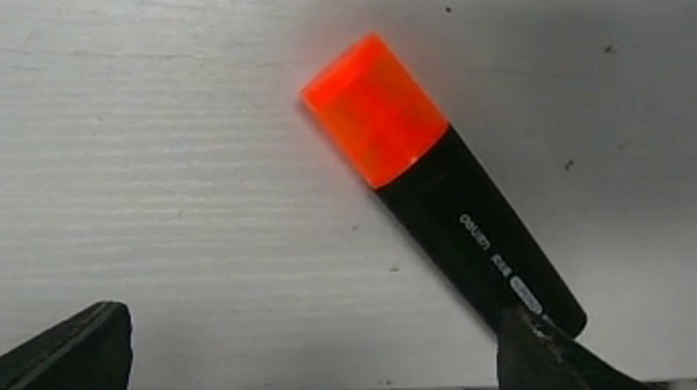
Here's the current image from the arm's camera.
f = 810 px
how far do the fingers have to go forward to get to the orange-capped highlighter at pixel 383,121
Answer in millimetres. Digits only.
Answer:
73
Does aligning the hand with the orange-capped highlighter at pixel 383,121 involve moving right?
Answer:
Yep.
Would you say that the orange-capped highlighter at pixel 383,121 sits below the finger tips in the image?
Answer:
Nope.
